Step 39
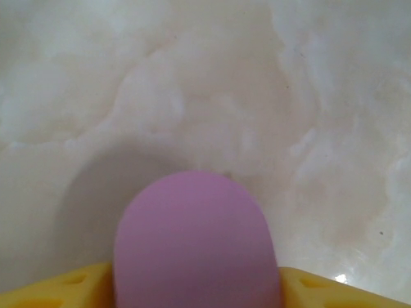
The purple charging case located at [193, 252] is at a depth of 7.5 cm.
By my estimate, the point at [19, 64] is 9.7 cm from the camera.
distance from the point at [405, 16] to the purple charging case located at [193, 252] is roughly 13.2 cm
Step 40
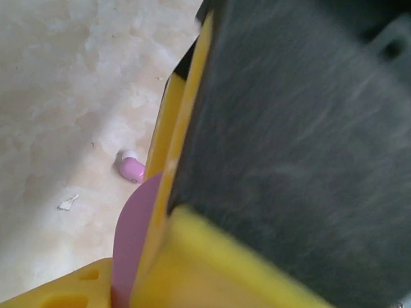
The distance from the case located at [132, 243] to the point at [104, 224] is 15.4 cm.
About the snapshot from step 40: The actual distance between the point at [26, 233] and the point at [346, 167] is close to 20.2 cm.
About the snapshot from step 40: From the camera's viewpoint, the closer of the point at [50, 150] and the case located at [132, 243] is the case located at [132, 243].
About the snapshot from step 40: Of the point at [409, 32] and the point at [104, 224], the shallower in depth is the point at [409, 32].
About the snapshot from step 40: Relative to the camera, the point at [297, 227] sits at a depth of 4.2 cm.
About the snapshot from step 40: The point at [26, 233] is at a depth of 19.0 cm.
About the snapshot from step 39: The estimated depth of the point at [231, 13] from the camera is 11.7 cm.
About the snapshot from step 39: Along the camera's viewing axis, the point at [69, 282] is 7.4 cm out.
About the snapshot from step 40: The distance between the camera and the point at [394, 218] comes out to 4.3 cm.
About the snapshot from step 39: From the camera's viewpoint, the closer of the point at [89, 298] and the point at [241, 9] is the point at [89, 298].
